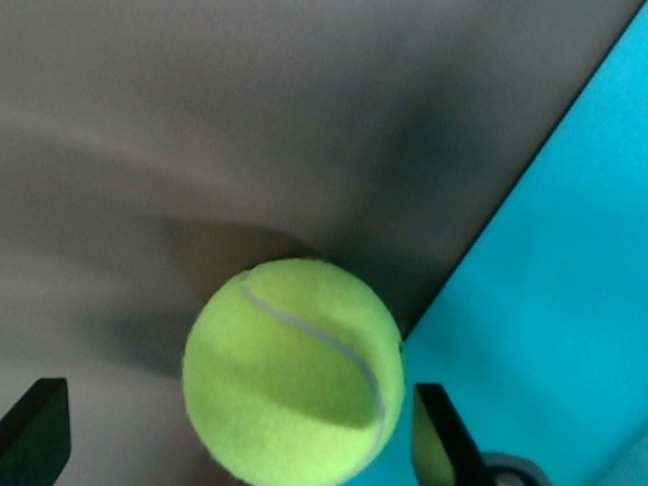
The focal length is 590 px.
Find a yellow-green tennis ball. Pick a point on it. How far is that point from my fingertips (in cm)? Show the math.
Where the fingertips would meet: pixel (245, 394), depth ≈ 16.4 cm
Yellow-green tennis ball: pixel (291, 361), depth ≈ 15.0 cm
Ahead = object depth - fingertip depth = 15.0 - 16.4 = -1.4 cm
Right of the fingertips ≈ 1.3 cm
Down from the fingertips ≈ -1.3 cm
Total distance = sqrt(ahead^2 + right^2 + down^2) = sqrt((-1.4)^2 + 1.3^2 + (-1.3)^2) = 2.3 cm
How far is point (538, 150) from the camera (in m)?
0.199
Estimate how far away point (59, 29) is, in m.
0.145
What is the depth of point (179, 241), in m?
0.182
